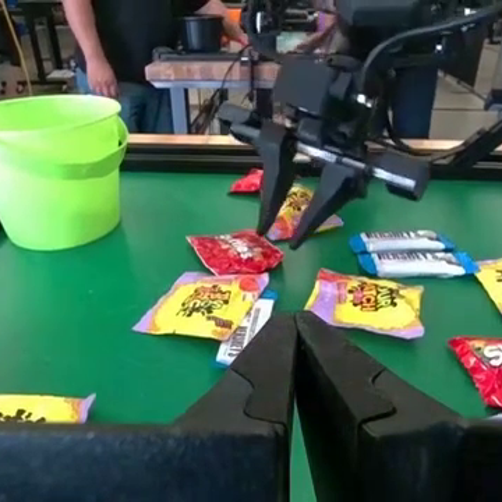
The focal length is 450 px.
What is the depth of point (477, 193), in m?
0.523
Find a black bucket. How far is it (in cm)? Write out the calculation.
Pixel: (201, 28)
Opposite edges: (180, 34), (222, 34)
Apparent size = 222 - 180 = 42 px
Actual size: about 15.0 cm
Depth = focal length * actual size / apparent size = 450 * 15.0 / 42 = 160.7 cm
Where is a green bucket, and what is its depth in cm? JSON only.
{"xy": [46, 141], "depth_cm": 35.8}
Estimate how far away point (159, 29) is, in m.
1.597
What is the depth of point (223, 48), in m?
1.656
